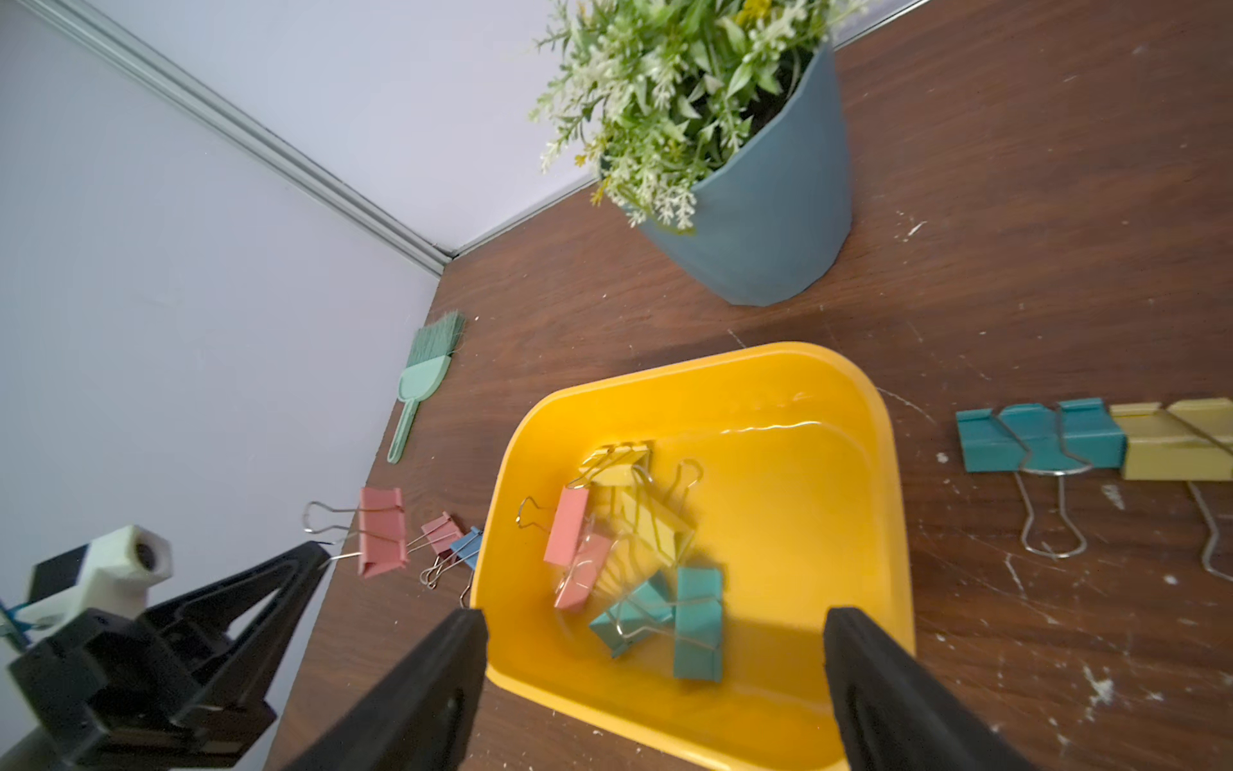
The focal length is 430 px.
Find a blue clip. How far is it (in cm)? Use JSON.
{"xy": [700, 582], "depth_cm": 24.4}
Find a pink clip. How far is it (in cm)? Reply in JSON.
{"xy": [567, 523], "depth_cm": 31.1}
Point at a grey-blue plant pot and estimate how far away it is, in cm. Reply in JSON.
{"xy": [772, 220], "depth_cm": 22.4}
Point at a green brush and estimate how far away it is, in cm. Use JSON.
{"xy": [434, 344], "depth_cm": 62.1}
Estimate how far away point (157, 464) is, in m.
0.470
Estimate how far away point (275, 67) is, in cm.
48.8
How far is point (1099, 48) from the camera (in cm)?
24.5
